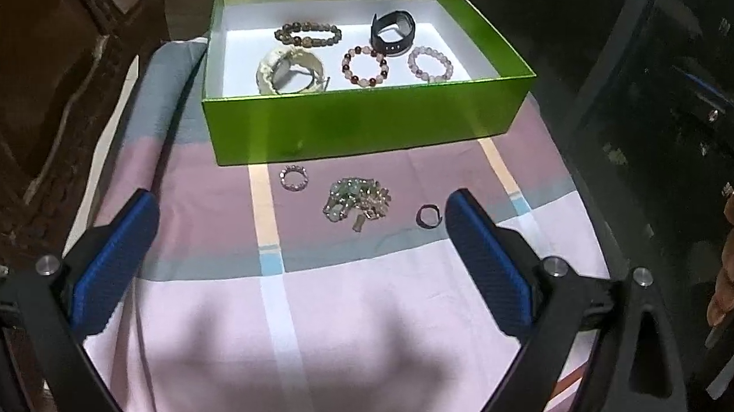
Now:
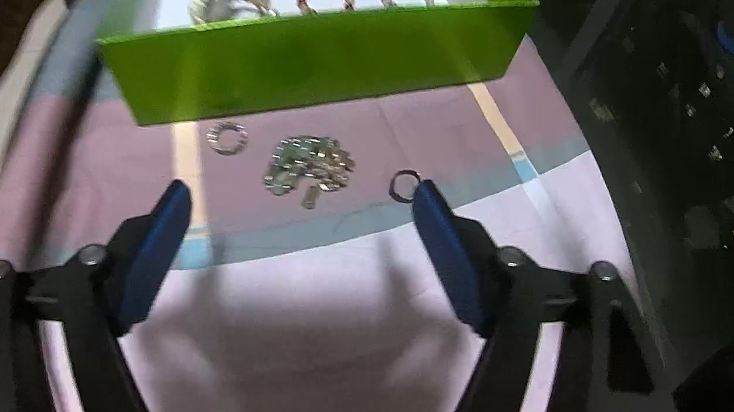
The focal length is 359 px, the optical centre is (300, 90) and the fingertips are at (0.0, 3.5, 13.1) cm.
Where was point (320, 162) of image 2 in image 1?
[366, 198]
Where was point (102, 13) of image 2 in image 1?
[180, 68]
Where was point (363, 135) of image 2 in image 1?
[396, 177]
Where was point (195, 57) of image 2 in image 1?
[269, 116]
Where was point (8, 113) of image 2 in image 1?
[106, 149]
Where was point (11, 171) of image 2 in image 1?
[115, 197]
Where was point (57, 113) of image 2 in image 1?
[152, 152]
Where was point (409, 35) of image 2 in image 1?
[433, 103]
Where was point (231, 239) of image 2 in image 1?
[299, 253]
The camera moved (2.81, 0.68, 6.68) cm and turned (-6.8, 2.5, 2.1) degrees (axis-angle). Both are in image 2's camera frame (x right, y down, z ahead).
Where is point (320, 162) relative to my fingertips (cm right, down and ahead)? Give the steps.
In image 1: (366, 198)
Lens distortion: too large to triangulate
Depth by eye: about 20.3 cm
Right of the camera = (x - centre x) * depth / focal length = (320 - 300) * 20.3 / 359 = 1.1 cm
Down from the camera = (y - centre y) * depth / focal length = (162 - 90) * 20.3 / 359 = 4.1 cm
From the fingertips = (right, down, depth) - fingertips = (1.1, 4.1, 20.3) - (0.0, 3.5, 13.1) = (1.1, 0.6, 7.2) cm
Between the fingers? no
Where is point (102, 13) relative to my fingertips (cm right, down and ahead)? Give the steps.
In image 1: (180, 68)
Lens distortion: too large to triangulate
Depth by eye: about 25.7 cm
Right of the camera: about -16.2 cm
Down from the camera: about -6.3 cm
From the fingertips = (right, down, depth) - fingertips = (-16.2, -6.3, 25.7) - (0.0, 3.5, 13.1) = (-16.2, -9.8, 12.6) cm
Between the fingers? no
